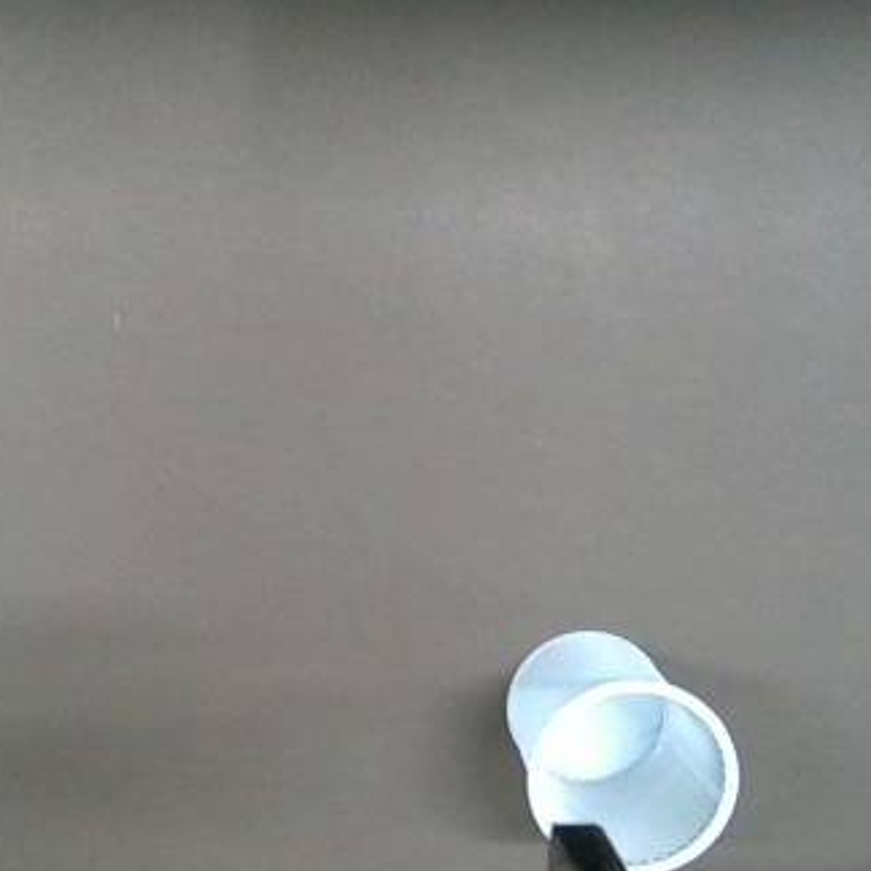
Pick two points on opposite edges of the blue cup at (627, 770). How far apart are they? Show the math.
Actual span ~ 12.1 cm
Endpoints: (514, 678), (714, 842)
Span in pixels = sqrt((714 - 514)**2 + (842 - 678)**2) = 259 px
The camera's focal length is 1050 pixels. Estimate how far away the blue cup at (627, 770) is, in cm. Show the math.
Depth = focal length * actual span / span in pixels = 1050 * 12.1 / 259 = 49.1 cm
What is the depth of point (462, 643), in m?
0.54
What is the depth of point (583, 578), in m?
0.53
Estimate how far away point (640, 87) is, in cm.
49.7
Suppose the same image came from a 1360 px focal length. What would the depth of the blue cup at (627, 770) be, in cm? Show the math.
Depth = focal length * actual span / span in pixels = 1360 * 12.1 / 259 = 63.5 cm
